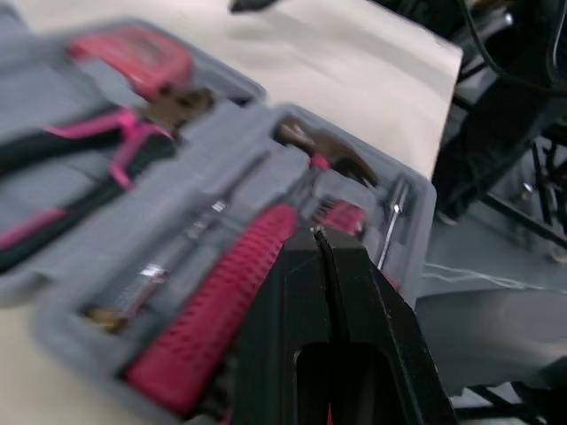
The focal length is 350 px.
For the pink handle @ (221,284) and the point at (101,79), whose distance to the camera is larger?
the point at (101,79)
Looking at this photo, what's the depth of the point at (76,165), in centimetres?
15.4cm
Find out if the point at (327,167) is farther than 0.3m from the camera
no
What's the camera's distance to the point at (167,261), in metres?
0.136m
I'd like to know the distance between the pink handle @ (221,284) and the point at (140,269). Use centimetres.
3.1cm
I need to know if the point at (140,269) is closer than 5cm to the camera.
no
